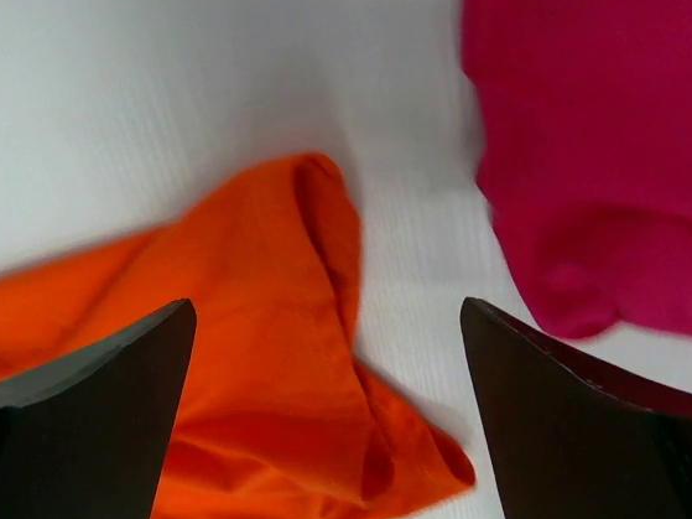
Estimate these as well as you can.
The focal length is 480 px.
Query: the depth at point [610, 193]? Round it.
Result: 16 cm
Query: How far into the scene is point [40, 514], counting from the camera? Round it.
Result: 7 cm
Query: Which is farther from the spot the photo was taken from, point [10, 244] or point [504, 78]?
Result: Point [10, 244]
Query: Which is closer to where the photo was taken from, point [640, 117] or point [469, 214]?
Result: Point [640, 117]
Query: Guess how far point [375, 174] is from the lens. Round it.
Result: 18 cm
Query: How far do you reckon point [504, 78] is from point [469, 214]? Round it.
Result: 5 cm
